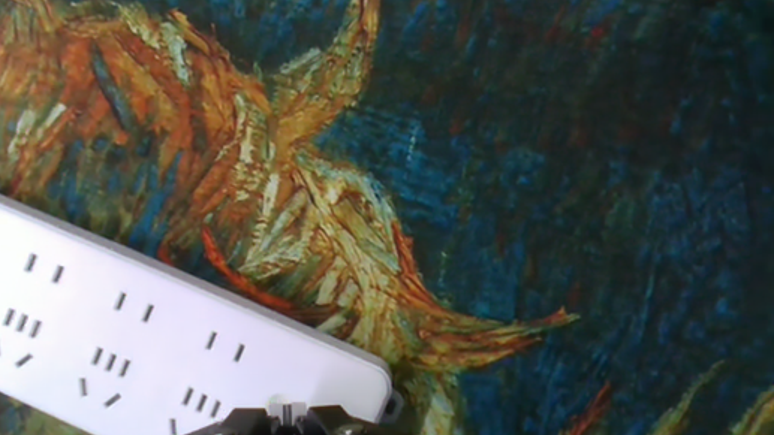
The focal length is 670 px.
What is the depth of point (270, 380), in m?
0.278
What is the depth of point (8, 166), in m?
0.318
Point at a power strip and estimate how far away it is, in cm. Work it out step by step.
Location: (130, 349)
Edges: (85, 430), (158, 263)
Span in pixels = √((158 - 85)² + (430 - 263)²) = 182 px
Actual span ≈ 7.6 cm
Depth = focal length × actual span / span in pixels = 670 × 7.6 / 182 = 28.0 cm
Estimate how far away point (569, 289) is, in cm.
29.3
